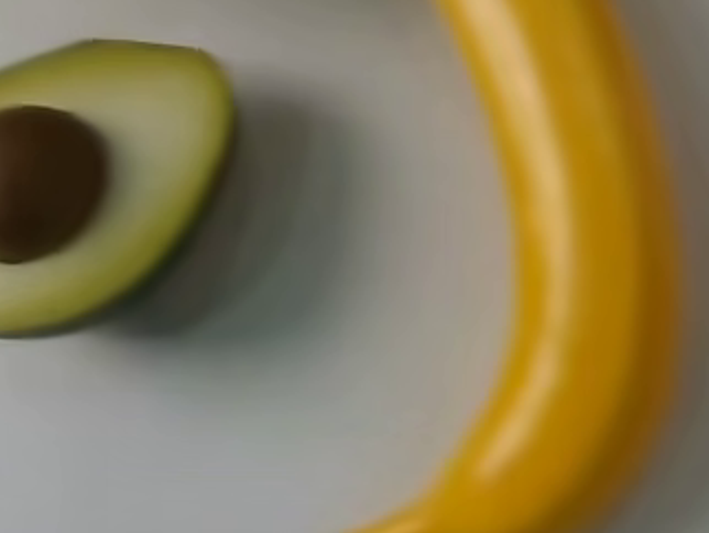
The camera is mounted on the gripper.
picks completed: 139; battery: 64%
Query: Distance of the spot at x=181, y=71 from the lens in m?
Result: 0.32
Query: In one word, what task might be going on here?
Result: Unclear
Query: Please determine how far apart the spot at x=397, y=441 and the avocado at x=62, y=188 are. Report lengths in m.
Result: 0.10
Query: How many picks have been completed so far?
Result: 139 picks
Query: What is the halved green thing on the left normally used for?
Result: Eating
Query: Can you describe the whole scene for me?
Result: Half an avocado with its brown pit still in place sits at the left on a plain grey surface, casting a soft shadow. On the right, a thick, glossy yellow curved object sweeps from the top edge to the bottom, looking rather blurry.
